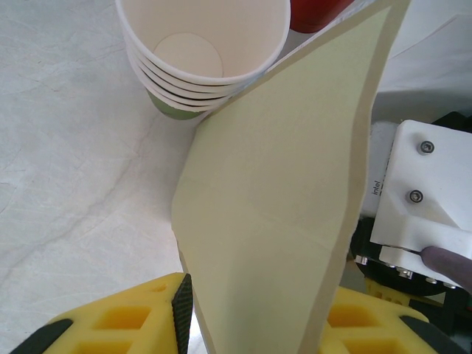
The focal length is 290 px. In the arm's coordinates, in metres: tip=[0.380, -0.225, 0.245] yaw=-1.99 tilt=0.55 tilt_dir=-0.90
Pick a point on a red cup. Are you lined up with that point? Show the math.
Red cup: pixel (312, 15)
Going straight down, the gripper lands at: (234, 287)
Error right in the image ≈ 0.142 m
Error up in the image ≈ 0.218 m
Image right, in the arm's axes = (cos(yaw), sin(yaw)) = (cos(-1.99), sin(-1.99)) = (-0.407, -0.913)
Image up, in the arm's axes = (-sin(yaw), cos(yaw)) = (0.913, -0.407)
Move = error right · image right + error up · image up = 0.142 · (-0.407, -0.913) + 0.218 · (0.913, -0.407) = (0.141, -0.218) m
Target = tip + move = (0.380, -0.225) + (0.141, -0.218) = (0.521, -0.443) m
Distance to move = √(0.141² + (-0.218)²) = 0.260 m
Lined up (within 0.02 m)? 0.260 ≥ 0.02, so no
